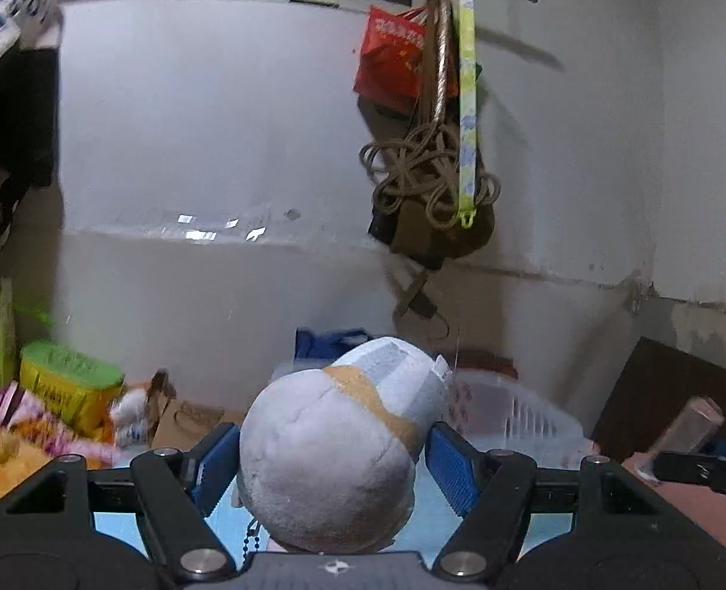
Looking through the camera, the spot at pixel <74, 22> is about 857 mm away.
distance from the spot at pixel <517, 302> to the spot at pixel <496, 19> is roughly 849 mm
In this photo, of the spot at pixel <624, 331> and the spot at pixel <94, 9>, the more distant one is the spot at pixel <624, 331>.
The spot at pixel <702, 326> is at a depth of 1027 mm.
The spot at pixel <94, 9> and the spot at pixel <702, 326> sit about 1968 mm from each other.
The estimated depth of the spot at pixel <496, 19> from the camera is 1078 mm.
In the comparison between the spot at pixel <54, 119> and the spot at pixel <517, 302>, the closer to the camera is the spot at pixel <54, 119>.
